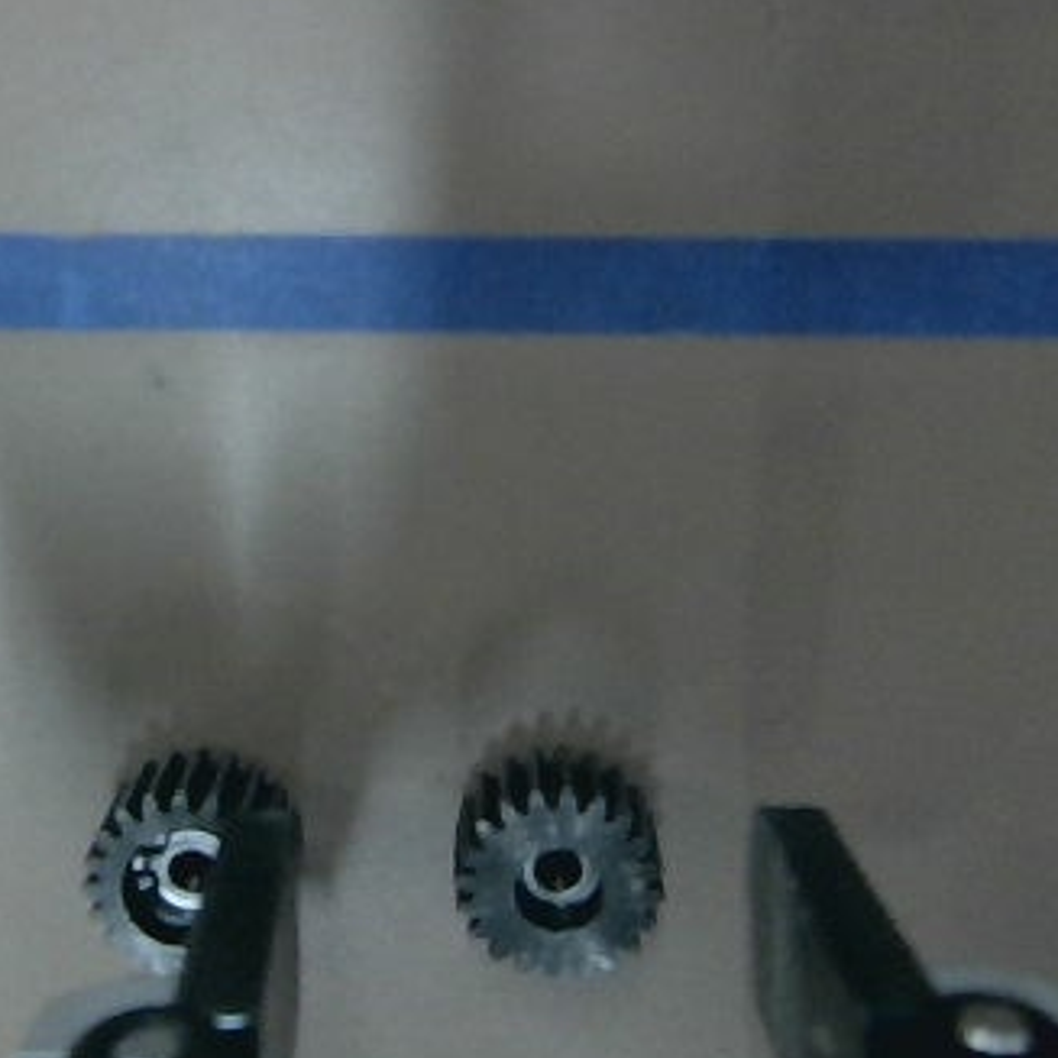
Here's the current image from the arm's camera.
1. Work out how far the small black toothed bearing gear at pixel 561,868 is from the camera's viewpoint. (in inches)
6.2 in
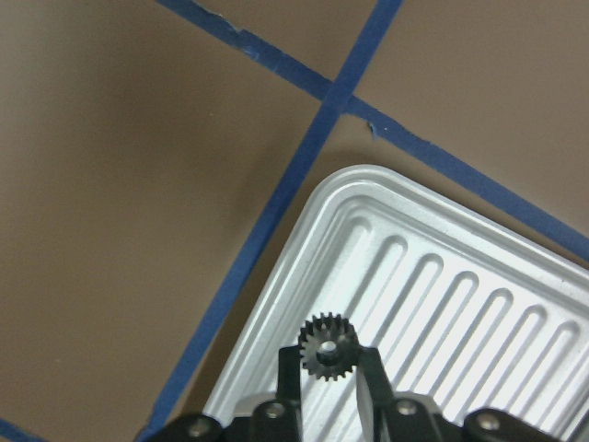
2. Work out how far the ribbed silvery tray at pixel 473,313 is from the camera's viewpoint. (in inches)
8.5 in
